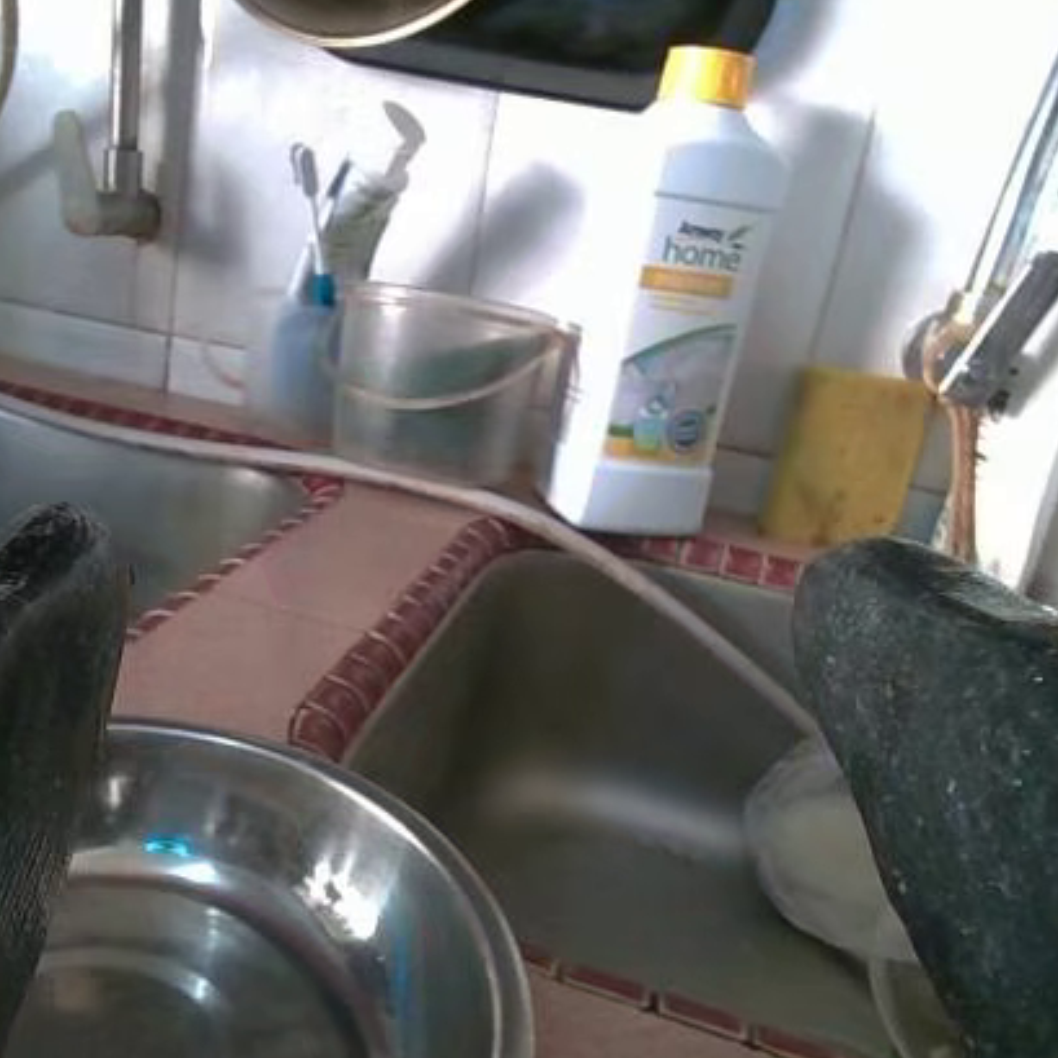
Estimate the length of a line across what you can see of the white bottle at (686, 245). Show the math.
True size ≈ 22.2 cm
Edges: (615, 530), (735, 53)
Size in the image = sqrt((735 - 615)^2 + (530 - 53)^2) = 492 px
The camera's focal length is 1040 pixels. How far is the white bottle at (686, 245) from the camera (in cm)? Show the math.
Depth = focal length * true size / size in the image = 1040 * 22.2 / 492 = 46.9 cm
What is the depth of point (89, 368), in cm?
69.2
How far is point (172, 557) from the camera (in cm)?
59.7
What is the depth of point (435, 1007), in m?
0.176
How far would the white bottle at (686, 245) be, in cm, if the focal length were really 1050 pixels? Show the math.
Depth = focal length * true size / size in the image = 1050 * 22.2 / 492 = 47.4 cm
